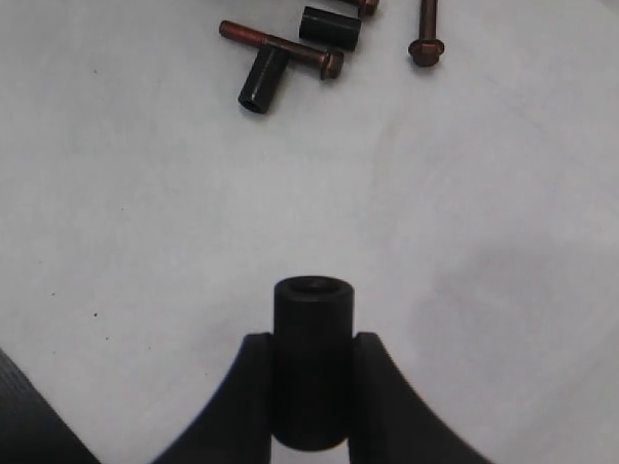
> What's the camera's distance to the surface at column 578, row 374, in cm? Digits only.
28.4
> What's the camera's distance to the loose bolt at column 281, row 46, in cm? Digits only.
28.2
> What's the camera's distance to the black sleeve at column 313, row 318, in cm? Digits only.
10.5
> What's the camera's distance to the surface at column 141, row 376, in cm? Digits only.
27.0
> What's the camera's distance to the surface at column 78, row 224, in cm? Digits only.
27.6
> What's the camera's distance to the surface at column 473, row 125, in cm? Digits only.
29.4
